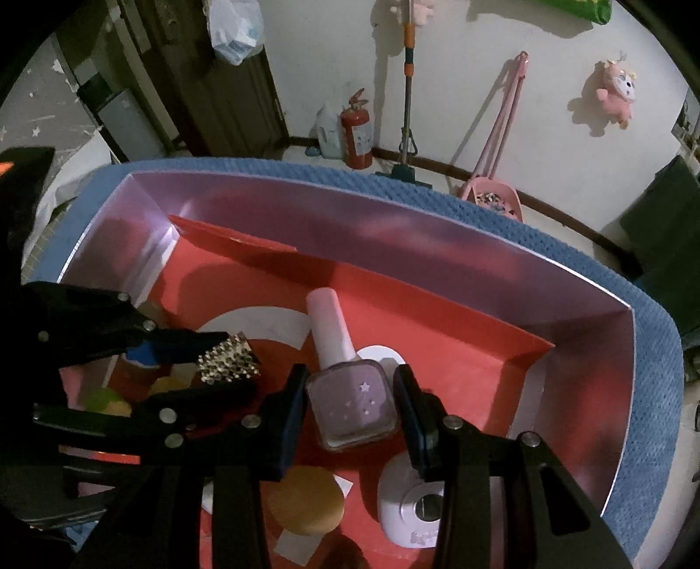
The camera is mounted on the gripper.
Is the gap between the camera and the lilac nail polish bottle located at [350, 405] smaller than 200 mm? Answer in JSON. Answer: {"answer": true}
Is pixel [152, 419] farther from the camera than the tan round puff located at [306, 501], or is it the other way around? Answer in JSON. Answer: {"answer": "tan round puff located at [306, 501]"}
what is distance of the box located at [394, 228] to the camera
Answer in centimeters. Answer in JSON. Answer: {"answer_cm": 9.9}
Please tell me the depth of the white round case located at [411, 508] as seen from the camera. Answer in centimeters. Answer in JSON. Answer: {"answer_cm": 8.5}
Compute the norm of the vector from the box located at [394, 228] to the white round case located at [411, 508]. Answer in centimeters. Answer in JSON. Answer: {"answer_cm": 11.5}
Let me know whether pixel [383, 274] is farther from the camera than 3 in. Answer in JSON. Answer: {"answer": true}
